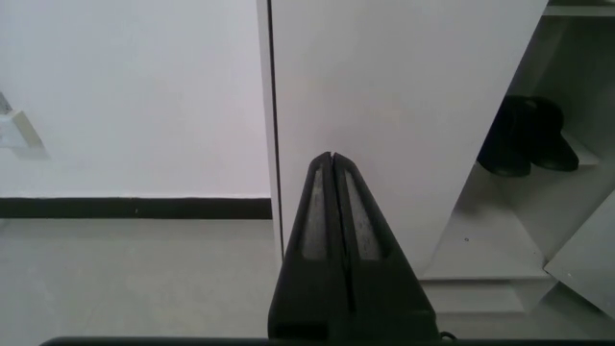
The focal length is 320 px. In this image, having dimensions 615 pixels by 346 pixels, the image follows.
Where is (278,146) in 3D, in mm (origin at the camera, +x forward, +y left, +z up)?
(360, 31, 33)

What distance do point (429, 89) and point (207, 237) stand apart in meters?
0.646

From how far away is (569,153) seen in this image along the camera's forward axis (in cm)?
47.1

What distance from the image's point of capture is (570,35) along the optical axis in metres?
0.546

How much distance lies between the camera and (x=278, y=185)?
39.4 cm

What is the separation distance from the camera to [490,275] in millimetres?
572

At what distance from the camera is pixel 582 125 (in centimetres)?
51.9

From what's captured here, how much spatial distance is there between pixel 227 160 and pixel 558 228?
668 mm

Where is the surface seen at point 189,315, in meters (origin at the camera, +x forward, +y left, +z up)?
(0.653, 0.239, -0.290)

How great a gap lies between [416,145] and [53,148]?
772 mm

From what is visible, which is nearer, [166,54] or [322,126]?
[322,126]

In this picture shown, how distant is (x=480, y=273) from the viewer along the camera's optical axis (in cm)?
57.4

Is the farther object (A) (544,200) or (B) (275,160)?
(A) (544,200)

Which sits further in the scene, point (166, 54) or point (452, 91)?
point (166, 54)

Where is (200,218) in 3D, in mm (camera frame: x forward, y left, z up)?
(831, 275, -112)

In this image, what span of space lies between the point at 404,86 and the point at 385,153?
0.084m

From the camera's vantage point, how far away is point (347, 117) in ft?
1.132

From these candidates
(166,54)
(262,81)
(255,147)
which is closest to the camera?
(262,81)

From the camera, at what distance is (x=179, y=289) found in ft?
2.276

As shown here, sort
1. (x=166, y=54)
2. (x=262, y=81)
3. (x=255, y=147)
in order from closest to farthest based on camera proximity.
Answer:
(x=262, y=81) < (x=166, y=54) < (x=255, y=147)

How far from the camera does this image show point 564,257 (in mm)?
534

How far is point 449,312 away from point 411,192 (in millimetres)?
384

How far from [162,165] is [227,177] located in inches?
5.85
